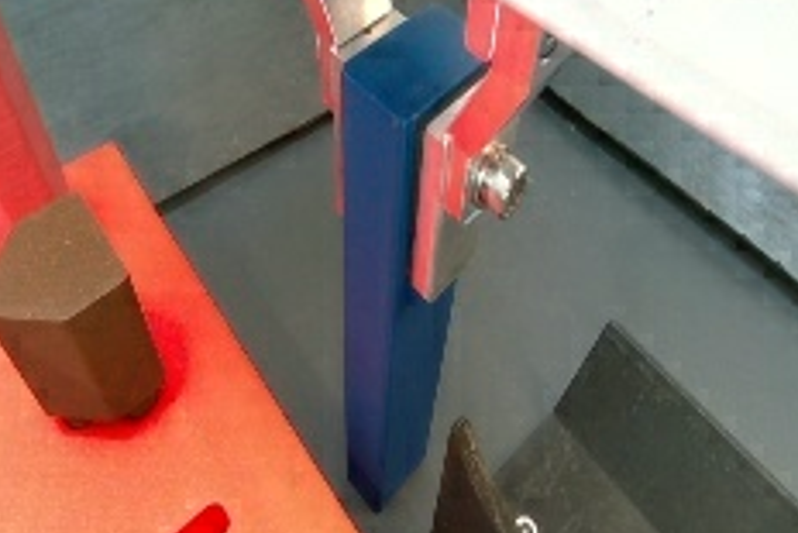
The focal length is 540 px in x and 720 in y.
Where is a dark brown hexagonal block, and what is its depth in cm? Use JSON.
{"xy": [60, 297], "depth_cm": 15.3}
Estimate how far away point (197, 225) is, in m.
0.312
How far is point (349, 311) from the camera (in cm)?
17.8
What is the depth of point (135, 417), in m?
0.193
